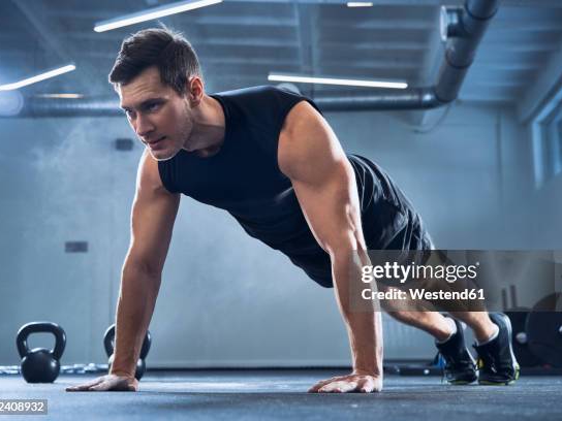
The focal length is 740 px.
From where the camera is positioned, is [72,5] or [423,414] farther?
[72,5]

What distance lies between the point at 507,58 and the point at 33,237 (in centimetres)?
433

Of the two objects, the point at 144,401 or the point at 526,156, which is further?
the point at 526,156

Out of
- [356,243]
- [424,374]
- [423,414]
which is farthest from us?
[424,374]

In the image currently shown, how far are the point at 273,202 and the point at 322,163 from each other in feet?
0.78

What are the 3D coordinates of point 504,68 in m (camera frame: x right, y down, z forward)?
(1.90, -1.20, 6.26)

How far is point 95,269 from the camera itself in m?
6.59

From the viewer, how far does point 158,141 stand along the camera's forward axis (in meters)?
1.57

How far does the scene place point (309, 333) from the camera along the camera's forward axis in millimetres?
6661

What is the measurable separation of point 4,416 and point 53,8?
4949 millimetres

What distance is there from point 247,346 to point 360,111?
2317 millimetres

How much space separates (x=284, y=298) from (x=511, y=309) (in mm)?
2150

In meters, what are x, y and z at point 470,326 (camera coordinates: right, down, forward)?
(0.56, 0.35, 2.20)

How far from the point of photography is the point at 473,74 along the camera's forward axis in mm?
6401

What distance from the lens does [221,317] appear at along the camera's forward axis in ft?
21.8

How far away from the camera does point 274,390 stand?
201 cm

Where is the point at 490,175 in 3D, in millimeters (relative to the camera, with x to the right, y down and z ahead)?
(1952, -323, 6889)

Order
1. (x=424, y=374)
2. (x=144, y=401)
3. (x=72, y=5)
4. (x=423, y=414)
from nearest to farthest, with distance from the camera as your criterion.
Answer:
(x=423, y=414)
(x=144, y=401)
(x=424, y=374)
(x=72, y=5)

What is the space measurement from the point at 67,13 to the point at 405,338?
3895 mm

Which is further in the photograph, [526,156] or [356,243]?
[526,156]

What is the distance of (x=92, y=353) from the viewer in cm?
646

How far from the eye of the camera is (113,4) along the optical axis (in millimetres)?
5422

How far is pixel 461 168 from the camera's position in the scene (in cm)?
690
